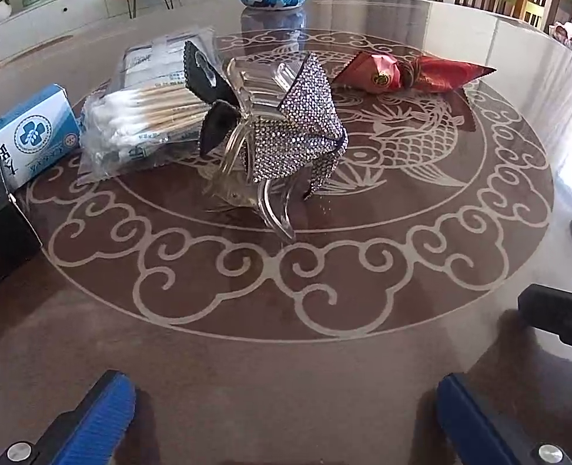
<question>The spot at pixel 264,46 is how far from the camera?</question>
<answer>I'd estimate 12.1 inches.</answer>
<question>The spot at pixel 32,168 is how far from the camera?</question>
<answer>I'd estimate 7.1 inches.</answer>
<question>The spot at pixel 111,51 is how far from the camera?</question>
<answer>I'd estimate 13.2 inches.</answer>
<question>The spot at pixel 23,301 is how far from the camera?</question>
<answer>I'd estimate 5.2 inches.</answer>
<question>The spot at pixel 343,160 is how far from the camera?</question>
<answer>I'd estimate 7.4 inches.</answer>
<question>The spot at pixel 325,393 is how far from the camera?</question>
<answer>I'd estimate 4.4 inches.</answer>
